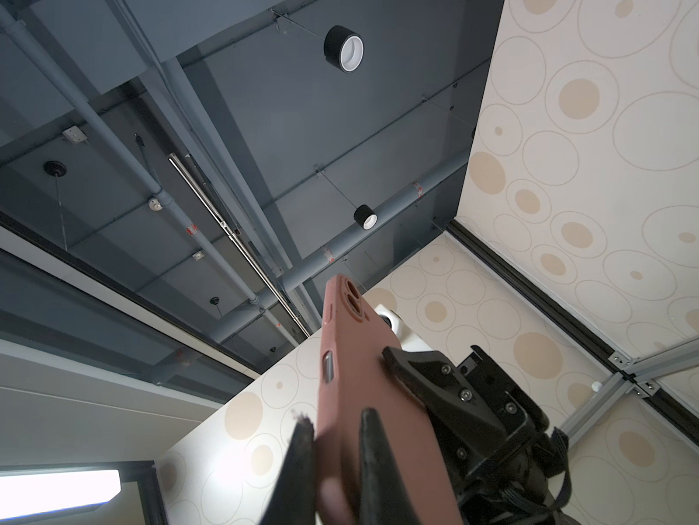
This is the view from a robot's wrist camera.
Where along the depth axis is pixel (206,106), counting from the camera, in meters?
2.04 meters.
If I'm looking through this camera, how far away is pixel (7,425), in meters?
1.69 meters.
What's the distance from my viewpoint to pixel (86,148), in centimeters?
178 centimeters.
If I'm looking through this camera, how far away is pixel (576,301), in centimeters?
70 centimeters.
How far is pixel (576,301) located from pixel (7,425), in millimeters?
2893 millimeters.
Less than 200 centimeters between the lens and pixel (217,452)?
Yes.
